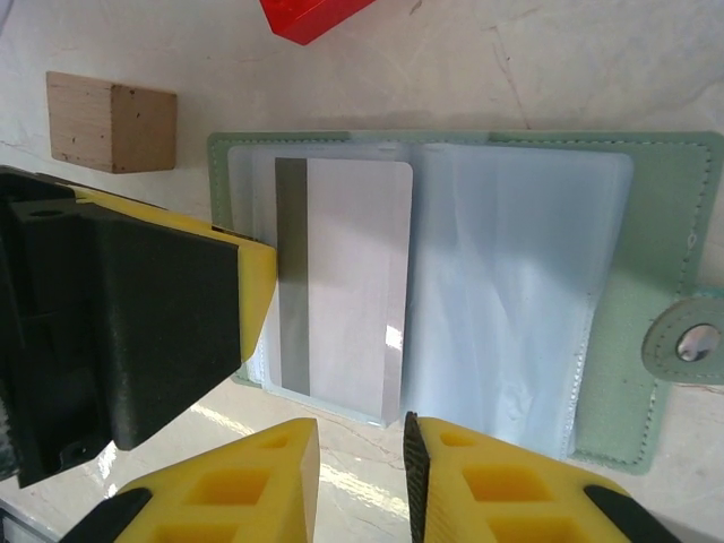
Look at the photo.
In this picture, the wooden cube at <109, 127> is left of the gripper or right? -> left
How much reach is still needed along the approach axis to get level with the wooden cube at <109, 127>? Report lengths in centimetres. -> 8.4
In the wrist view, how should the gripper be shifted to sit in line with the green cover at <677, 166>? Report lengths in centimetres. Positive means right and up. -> +8.4, +4.6
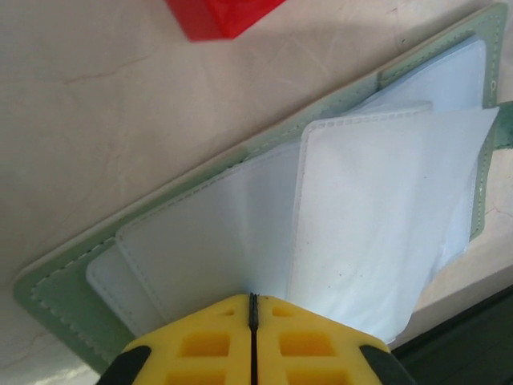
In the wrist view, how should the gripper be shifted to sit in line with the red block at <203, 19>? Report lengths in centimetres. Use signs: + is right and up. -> -0.9, +7.5
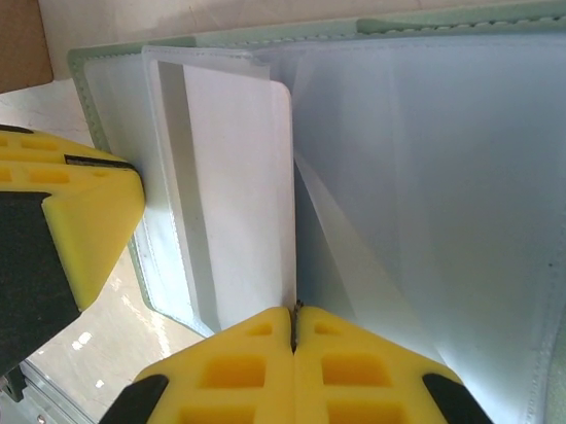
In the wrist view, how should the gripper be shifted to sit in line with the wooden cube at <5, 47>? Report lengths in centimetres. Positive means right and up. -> -9.2, +5.3
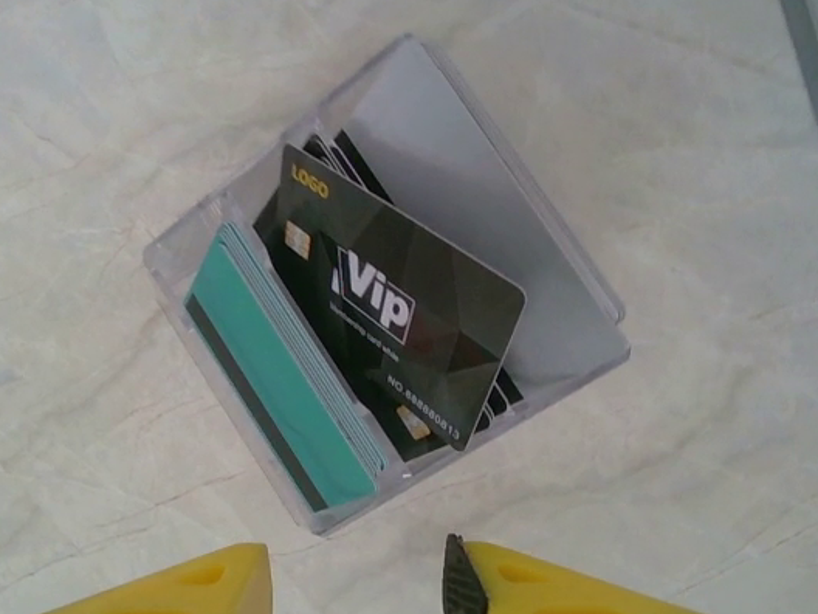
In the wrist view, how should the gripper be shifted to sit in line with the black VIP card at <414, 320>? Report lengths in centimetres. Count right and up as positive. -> +1.5, +0.8
